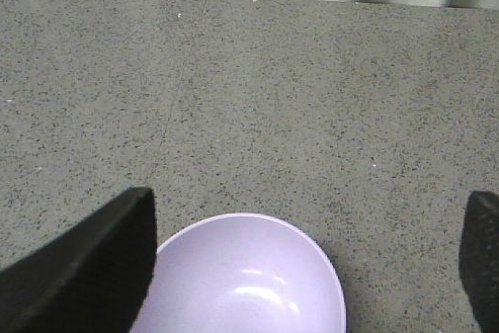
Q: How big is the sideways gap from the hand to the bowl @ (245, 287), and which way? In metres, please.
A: 0.046 m to the left
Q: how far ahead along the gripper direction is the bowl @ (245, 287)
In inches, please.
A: 7.4 in
